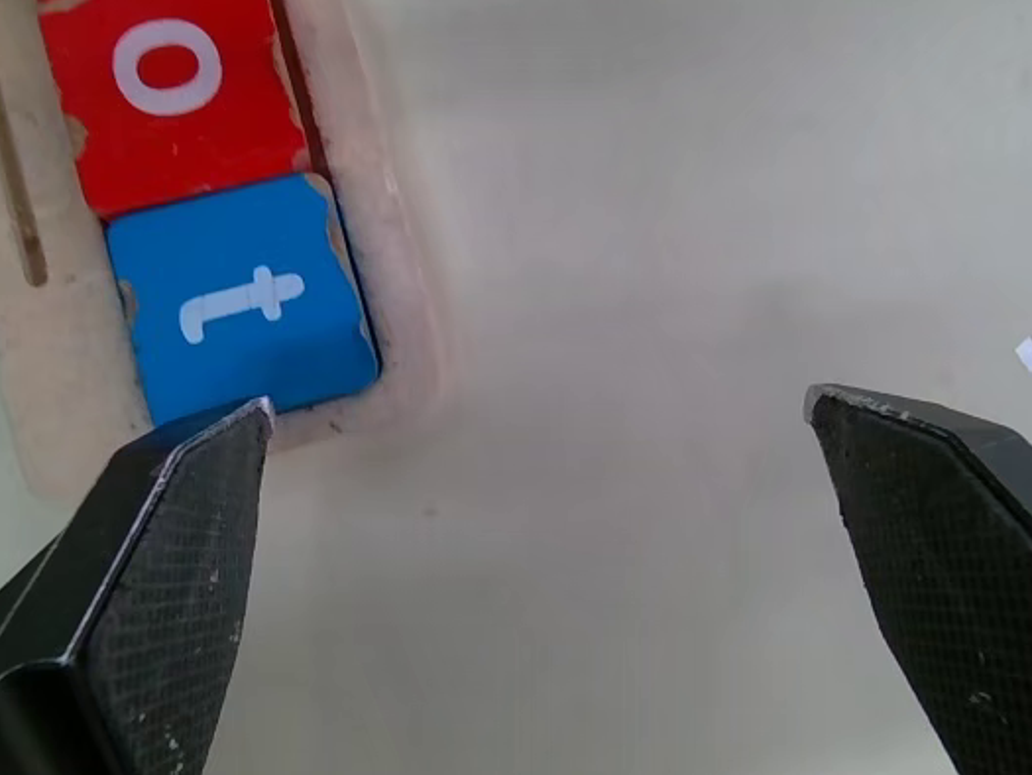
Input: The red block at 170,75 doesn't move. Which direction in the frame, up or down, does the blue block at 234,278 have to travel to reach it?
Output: up
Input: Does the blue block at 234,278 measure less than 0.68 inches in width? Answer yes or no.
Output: no
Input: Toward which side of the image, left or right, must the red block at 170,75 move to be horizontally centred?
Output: right
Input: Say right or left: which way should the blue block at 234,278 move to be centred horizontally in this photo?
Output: right
